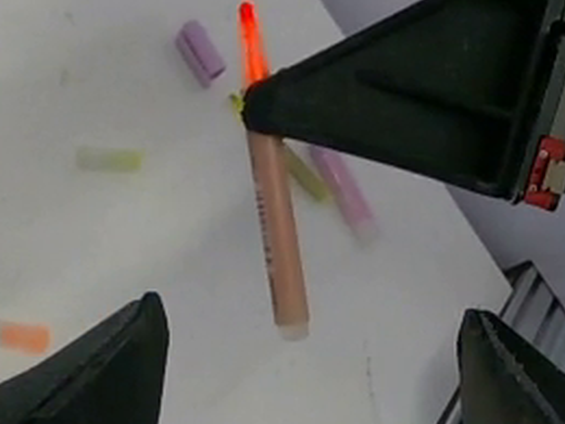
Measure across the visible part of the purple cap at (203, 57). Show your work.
Real size ≈ 3.9 cm
Opposite edges: (184, 27), (215, 77)
Apparent size = √((215 − 184)² + (77 − 27)²) = 59 px
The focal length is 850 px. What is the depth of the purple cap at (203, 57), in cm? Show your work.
Depth = focal length × real size / apparent size = 850 × 3.9 / 59 = 56.2 cm
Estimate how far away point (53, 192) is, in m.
0.465
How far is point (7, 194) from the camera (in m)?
0.444
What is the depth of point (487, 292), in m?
0.753
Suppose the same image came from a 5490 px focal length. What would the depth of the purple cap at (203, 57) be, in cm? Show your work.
Depth = focal length × real size / apparent size = 5490 × 3.9 / 59 = 362.9 cm
